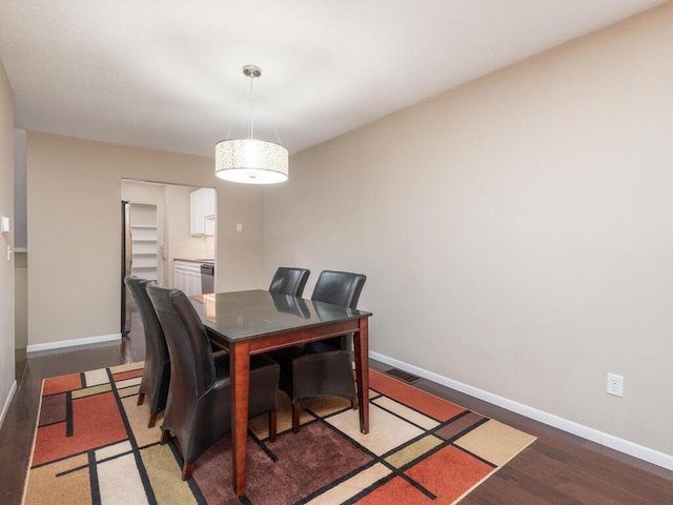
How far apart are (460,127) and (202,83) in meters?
1.94

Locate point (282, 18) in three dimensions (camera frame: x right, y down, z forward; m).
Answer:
(-0.29, -1.24, 1.90)

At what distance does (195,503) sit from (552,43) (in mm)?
3034

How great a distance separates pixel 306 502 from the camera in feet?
4.95

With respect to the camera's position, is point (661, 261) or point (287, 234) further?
point (287, 234)

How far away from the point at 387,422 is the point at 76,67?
10.0 ft

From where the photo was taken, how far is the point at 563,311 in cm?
215

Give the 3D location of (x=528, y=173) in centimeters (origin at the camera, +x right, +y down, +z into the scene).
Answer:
(124, -51, 230)

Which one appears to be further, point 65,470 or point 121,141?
point 121,141

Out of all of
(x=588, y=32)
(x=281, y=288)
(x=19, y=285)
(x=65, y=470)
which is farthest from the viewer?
(x=19, y=285)

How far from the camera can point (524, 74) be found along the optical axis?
91.5 inches

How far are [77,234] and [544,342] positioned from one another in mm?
4501

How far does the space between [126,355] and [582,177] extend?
13.2 feet

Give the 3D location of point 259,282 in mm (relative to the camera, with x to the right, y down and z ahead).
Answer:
(-1135, 440, 5246)

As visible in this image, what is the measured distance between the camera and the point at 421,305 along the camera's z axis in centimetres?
300

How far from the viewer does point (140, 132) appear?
3.66m

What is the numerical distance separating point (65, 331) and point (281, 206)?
280 cm

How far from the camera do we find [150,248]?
23.4 feet

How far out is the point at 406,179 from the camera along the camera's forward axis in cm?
312

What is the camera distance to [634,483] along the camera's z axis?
1668mm

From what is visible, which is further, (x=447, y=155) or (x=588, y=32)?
(x=447, y=155)

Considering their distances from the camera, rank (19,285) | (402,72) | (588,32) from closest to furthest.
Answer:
(588,32), (402,72), (19,285)

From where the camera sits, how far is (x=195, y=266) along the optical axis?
19.1ft
